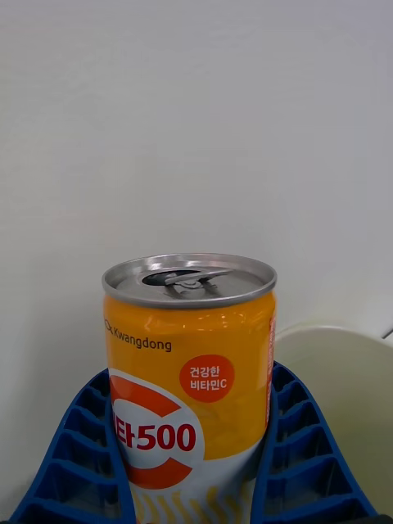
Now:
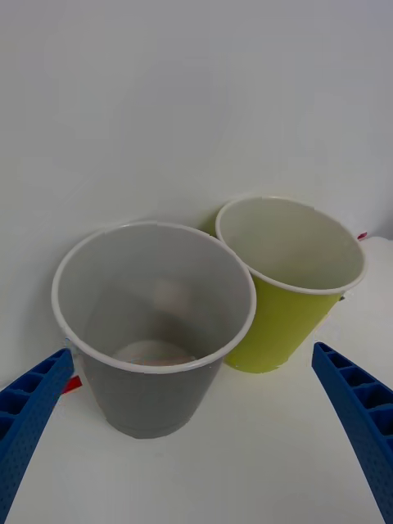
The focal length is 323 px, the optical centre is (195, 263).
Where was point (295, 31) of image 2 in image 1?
[338, 120]
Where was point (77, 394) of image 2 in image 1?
out of view
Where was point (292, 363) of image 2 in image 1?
out of view
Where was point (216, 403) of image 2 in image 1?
out of view
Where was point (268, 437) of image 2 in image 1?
out of view
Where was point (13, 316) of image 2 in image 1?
out of view
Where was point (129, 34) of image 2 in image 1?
[75, 173]
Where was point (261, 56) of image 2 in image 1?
[295, 161]
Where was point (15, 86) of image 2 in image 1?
out of view
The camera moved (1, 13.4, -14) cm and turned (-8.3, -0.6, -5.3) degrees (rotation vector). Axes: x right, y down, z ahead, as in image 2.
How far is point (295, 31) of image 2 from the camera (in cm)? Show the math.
Match in image 1: (338, 120)
Lens distortion: small
Corrected for the turn = (338, 120) rotated by (8.3, 0.6, 5.3) degrees = (369, 75)
Shift in x = 369 - 295 = 74 px
Pixels from centre = 369 - 195 = 174 px
Depth = (focal length * move right - pixels from centre * move ahead) / shift = (323 * 1 - 174 * (-14)) / 74 = (323 - (-2436)) / 74 = 2759 / 74 = 37.3 cm
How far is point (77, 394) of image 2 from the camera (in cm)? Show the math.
Match in image 1: out of view, so can't triangulate
Depth ≈ 46.5 cm
